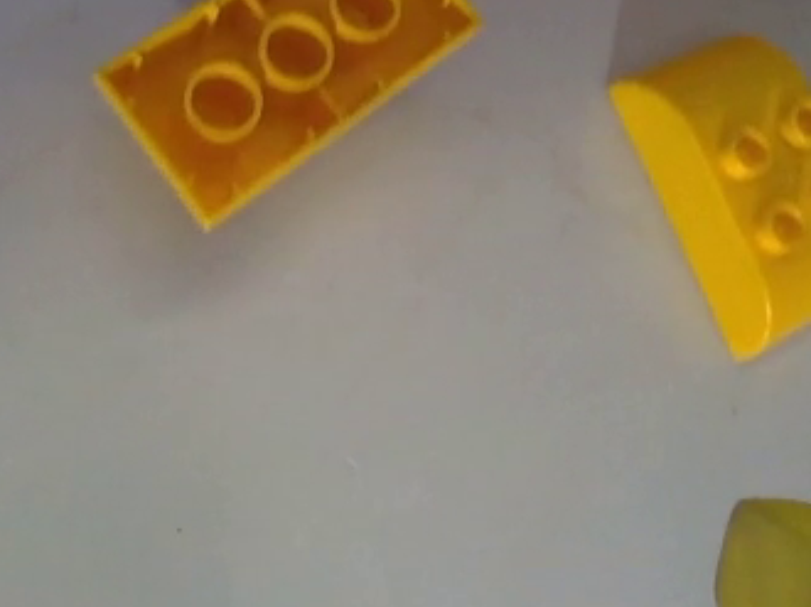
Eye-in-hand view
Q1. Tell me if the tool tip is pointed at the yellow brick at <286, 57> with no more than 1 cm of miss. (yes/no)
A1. No.

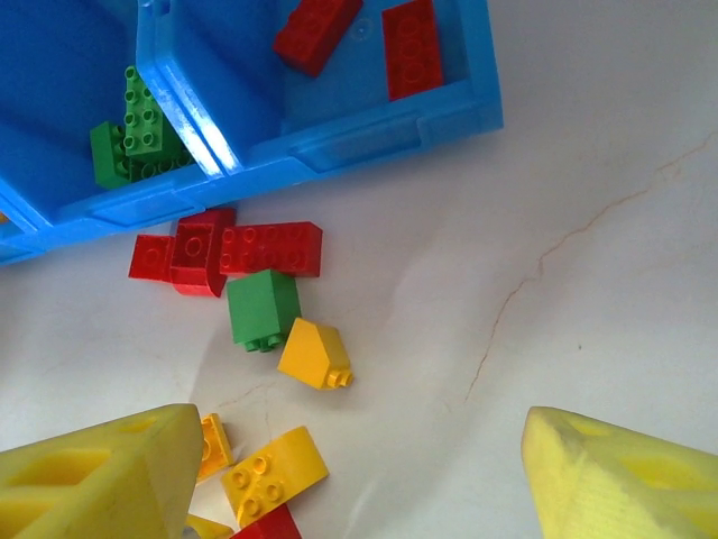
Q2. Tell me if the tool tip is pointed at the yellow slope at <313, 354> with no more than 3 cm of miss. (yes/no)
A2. No.

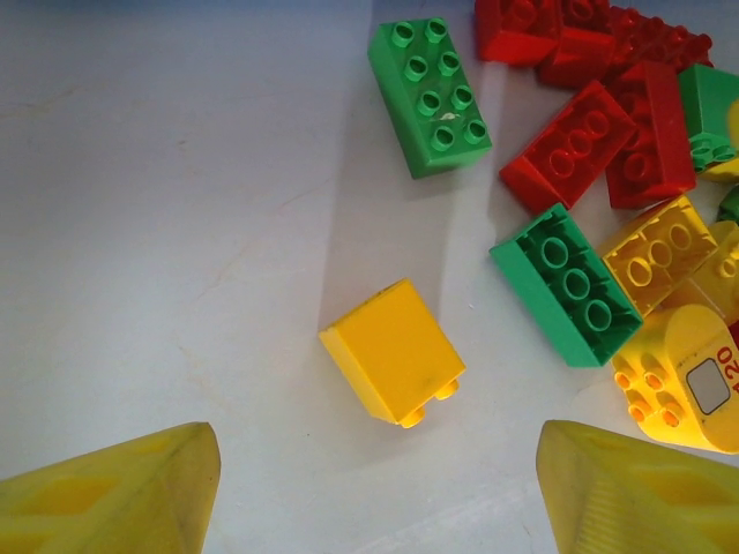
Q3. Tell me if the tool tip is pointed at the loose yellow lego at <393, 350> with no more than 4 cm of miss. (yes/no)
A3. Yes.

